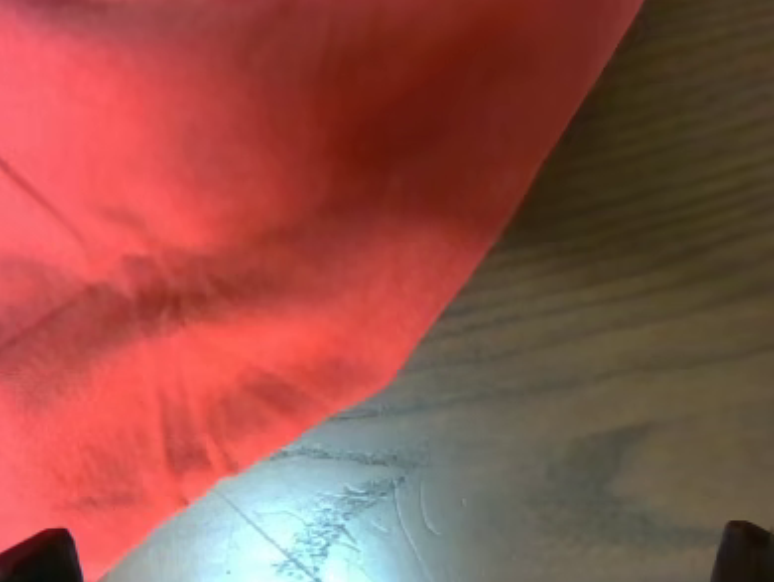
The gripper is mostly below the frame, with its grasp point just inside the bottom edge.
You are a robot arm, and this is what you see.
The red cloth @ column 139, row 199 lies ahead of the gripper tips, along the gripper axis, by 4.7 in.
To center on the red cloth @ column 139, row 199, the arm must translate left.
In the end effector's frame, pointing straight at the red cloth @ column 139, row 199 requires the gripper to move up.
